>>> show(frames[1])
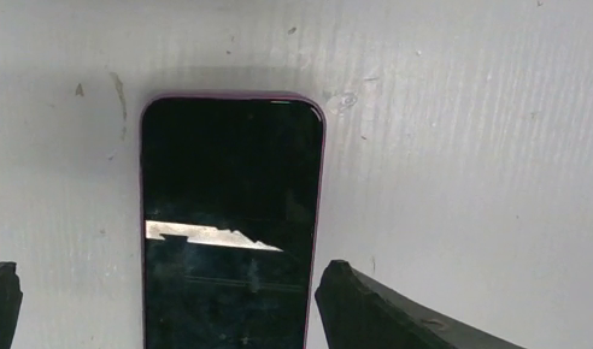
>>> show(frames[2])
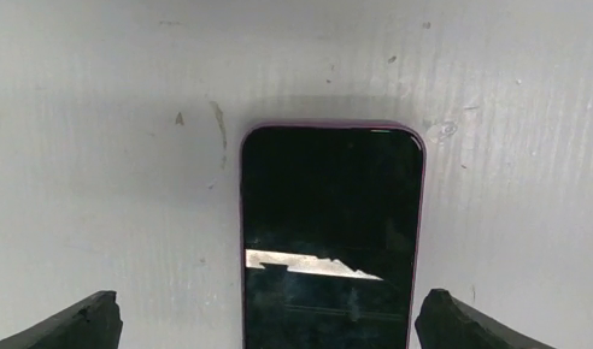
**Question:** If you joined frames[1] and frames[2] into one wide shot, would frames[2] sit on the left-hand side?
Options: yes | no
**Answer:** yes

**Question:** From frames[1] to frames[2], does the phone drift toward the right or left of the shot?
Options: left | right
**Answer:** right

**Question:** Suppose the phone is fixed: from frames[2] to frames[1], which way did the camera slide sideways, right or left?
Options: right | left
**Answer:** right

